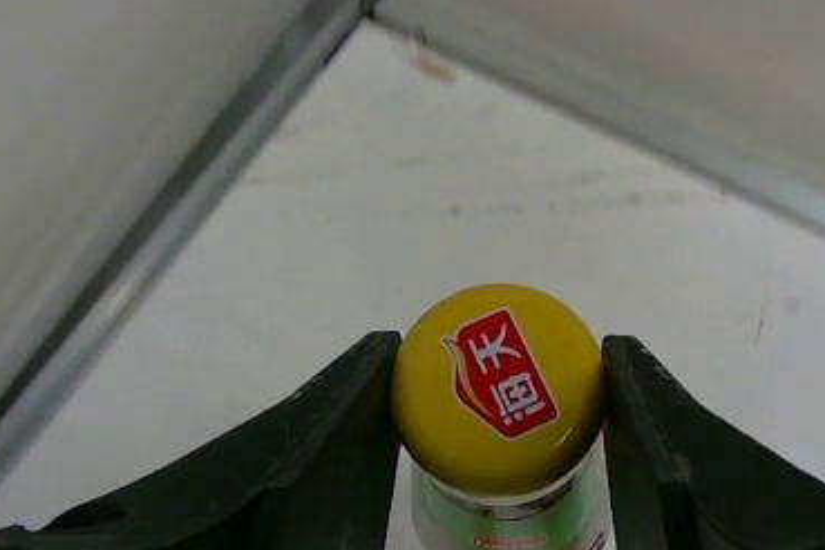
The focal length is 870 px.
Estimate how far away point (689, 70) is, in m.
0.477
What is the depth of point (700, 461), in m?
0.089
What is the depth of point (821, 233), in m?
0.481
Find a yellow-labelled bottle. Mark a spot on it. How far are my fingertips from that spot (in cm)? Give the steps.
Where the fingertips would meet: pixel (501, 355), depth: about 14.9 cm
Yellow-labelled bottle: pixel (497, 385), depth: about 12.9 cm
Forward = object depth - fingertip depth = 12.9 - 14.9 = -2.0 cm
Right of the fingertips: about 0.0 cm
Down from the fingertips: about 0.2 cm
Total distance = sqrt(forward^2 + right^2 + down^2) = sqrt((-2.0)^2 + 0.0^2 + 0.2^2) = 2.0 cm
